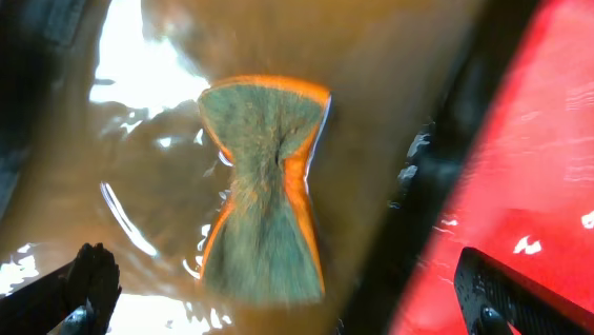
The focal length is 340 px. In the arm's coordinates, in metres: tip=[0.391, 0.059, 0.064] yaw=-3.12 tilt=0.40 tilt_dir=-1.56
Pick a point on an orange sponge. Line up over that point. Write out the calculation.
Orange sponge: pixel (264, 198)
Spot straight below the gripper: (283, 226)
Offset right in the image ≈ -0.008 m
Offset up in the image ≈ 0.011 m
Image right, in the arm's axes = (cos(yaw), sin(yaw)) = (cos(-3.12), sin(-3.12)) = (-1.000, -0.022)
Image up, in the arm's axes = (-sin(yaw), cos(yaw)) = (0.022, -1.000)
Move = offset right * image right + offset up * image up = -0.008 * (-1.000, -0.022) + 0.011 * (0.022, -1.000) = (0.008, -0.011) m
Target = tip + move = (0.391, 0.059) + (0.008, -0.011) = (0.399, 0.048) m
Distance to move = sqrt(0.008^2 + (-0.011)^2) = 0.014 m
Lined up before the move (within 0.02 m)? 0.014 < 0.02, so yes
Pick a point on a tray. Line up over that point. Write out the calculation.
Tray: pixel (549, 166)
Spot straight below the gripper: (283, 226)
Offset right in the image ≈ 0.128 m
Offset up in the image ≈ 0.021 m
Image right, in the arm's axes = (cos(yaw), sin(yaw)) = (cos(-3.12), sin(-3.12)) = (-1.000, -0.022)
Image up, in the arm's axes = (-sin(yaw), cos(yaw)) = (0.022, -1.000)
Move = offset right * image right + offset up * image up = 0.128 * (-1.000, -0.022) + 0.021 * (0.022, -1.000) = (-0.128, -0.024) m
Target = tip + move = (0.391, 0.059) + (-0.128, -0.024) = (0.263, 0.035) m
Distance to move = sqrt((-0.128)^2 + (-0.024)^2) = 0.130 m
Lined up before the move (within 0.02 m)? 0.130 >= 0.02, so no
